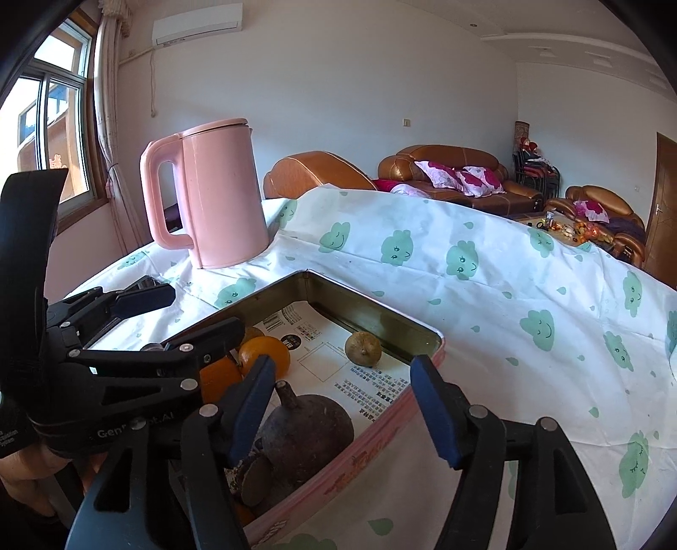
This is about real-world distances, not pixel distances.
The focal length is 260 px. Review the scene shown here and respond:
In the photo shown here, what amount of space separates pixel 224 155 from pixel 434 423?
0.367 metres

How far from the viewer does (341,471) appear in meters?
0.099

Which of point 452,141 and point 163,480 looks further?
point 452,141

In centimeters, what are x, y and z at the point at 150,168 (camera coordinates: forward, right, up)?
(23.9, -24.6, 15.9)

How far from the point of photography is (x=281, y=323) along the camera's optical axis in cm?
23.9

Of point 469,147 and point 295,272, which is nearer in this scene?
point 295,272

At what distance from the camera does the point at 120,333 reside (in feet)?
0.752

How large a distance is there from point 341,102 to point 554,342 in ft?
8.586

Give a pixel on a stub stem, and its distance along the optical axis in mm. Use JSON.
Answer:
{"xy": [285, 395], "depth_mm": 120}

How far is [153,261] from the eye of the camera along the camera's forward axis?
14.09 inches

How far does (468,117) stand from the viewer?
259.0 cm

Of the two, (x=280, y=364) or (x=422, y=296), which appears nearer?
(x=280, y=364)

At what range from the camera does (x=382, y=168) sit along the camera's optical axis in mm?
2440

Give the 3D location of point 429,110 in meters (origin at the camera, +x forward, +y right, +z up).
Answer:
(2.376, 1.030, 2.121)

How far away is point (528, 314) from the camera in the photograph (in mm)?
235

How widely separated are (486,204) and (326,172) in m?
1.739

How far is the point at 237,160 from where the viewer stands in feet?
1.008

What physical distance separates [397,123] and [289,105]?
1.176 metres
